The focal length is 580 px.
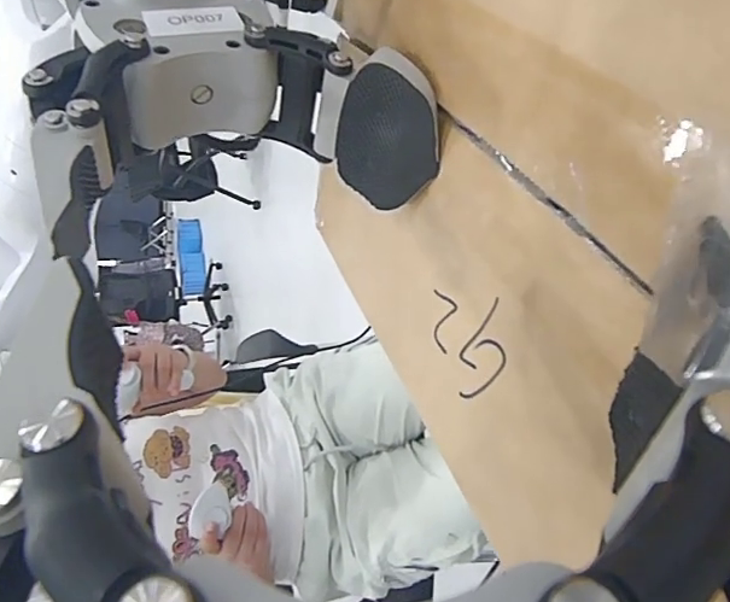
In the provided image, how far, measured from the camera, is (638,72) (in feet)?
0.38

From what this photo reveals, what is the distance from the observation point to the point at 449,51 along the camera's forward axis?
7.07 inches

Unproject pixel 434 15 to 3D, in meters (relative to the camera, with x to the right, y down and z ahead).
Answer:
(0.022, -0.096, 0.183)

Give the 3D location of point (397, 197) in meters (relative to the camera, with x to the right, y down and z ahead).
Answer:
(0.011, -0.039, 0.216)

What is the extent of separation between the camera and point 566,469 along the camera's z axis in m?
0.16

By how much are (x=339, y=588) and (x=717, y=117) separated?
39.22 inches

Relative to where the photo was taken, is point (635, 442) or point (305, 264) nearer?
point (635, 442)

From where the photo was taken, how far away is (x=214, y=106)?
8.24 inches

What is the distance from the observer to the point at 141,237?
4.72 metres

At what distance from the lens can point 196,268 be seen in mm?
4529

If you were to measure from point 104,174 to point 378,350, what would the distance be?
75.4 centimetres

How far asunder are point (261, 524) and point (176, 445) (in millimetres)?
181

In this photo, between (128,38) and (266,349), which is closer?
(128,38)

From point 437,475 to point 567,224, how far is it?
2.427ft

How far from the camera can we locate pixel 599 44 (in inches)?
4.88

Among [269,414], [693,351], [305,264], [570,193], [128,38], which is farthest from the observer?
[305,264]

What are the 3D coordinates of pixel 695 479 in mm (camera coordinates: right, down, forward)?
(38, 21, 66)

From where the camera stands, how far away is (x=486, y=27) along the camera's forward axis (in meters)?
0.16

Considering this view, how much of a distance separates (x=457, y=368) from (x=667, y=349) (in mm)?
123

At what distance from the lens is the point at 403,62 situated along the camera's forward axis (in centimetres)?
19.2

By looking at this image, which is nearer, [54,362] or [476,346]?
[54,362]

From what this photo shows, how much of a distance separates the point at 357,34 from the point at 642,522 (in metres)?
0.22

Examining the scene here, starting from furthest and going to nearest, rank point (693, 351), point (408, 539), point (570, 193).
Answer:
point (408, 539) > point (570, 193) > point (693, 351)
